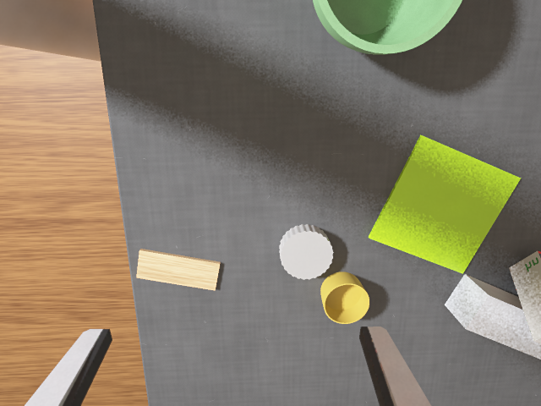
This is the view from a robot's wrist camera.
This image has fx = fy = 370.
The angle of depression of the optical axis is 73°.
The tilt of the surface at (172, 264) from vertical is 90°.
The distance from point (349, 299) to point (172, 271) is 161 mm.
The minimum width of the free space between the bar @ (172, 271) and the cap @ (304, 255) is 53 mm.
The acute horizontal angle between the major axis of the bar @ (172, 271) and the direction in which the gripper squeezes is 12°.
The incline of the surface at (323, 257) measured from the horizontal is 0°.
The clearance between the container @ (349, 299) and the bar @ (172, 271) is 94 mm.
